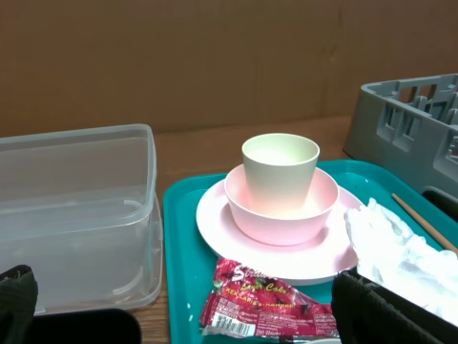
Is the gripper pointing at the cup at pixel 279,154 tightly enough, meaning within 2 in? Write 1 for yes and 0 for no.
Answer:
0
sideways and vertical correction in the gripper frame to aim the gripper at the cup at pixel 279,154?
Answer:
right by 4.0 in, down by 2.4 in
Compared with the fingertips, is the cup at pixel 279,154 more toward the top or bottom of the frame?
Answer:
top
